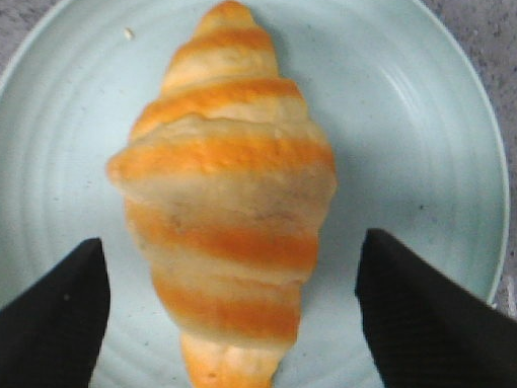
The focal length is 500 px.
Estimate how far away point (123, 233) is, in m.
0.199
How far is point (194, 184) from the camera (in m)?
0.159
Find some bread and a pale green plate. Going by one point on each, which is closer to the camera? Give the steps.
Bread: pixel (224, 172), depth ≈ 16.1 cm
Pale green plate: pixel (392, 88), depth ≈ 22.0 cm
Compare the depths: 16.1 < 22.0
Answer: bread
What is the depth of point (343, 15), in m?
0.215
